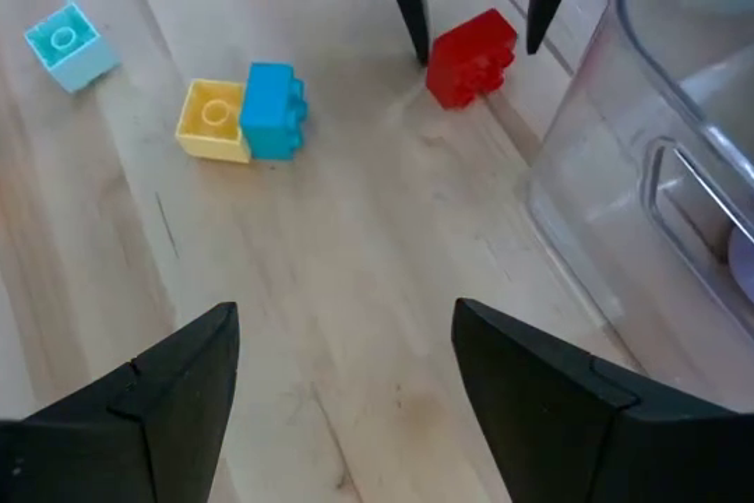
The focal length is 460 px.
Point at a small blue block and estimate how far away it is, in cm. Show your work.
Position in the image: (71, 49)
Opposite edges: (44, 66), (96, 31)
Size in pixels = sqrt((96 - 44)**2 + (66 - 31)**2) = 63 px
Actual size ~ 3.2 cm
Distance from the camera = focal length * actual size / size in pixels = 460 * 3.2 / 63 = 23.4 cm
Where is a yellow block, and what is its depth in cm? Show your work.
Position in the image: (208, 130)
Opposite edges: (212, 158), (219, 81)
Size in pixels = sqrt((219 - 212)**2 + (158 - 81)**2) = 77 px
Actual size ~ 3.6 cm
Distance from the camera = focal length * actual size / size in pixels = 460 * 3.6 / 77 = 21.5 cm
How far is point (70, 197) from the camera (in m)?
0.232
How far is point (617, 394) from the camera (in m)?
0.062
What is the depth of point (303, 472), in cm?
18.4
